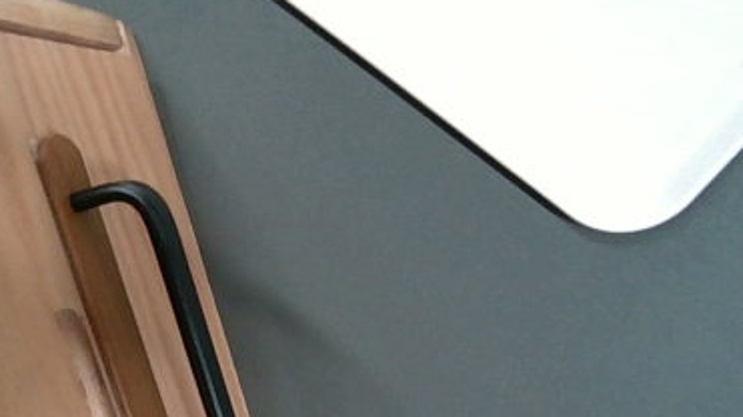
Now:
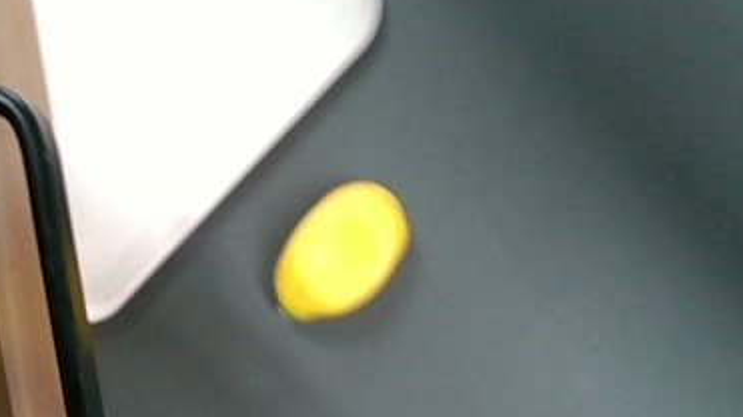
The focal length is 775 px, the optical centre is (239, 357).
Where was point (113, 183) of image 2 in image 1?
[670, 22]
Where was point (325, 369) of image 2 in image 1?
out of view
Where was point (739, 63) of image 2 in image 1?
out of view
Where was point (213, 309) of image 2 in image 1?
out of view
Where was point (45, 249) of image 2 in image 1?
moved
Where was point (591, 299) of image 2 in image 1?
out of view
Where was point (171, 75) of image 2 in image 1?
out of view
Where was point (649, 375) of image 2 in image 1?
out of view
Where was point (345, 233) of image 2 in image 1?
out of view
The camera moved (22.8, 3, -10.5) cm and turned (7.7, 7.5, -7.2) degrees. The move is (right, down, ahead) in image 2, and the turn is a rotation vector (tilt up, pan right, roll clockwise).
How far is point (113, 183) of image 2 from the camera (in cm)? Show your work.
Same point in image 1: (670, 22)
Lens distortion: small
With the camera's turn undone = (670, 22) rotated by (-7.7, -7.5, 7.2) degrees = (559, 200)
Shift in x = 559 − 113 = 446 px
Pixels from centre = 559 − 239 = 320 px
Depth = (focal length × move right − pixels from centre × move ahead) / shift = (775 × 22.8 − 320 × (-10.5)) / 446 = (17670 − (-3360)) / 446 = 21030 / 446 = 47.2 cm
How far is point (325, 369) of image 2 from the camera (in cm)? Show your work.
Same point in image 1: out of view, so can't triangulate
Depth ≈ 46.4 cm
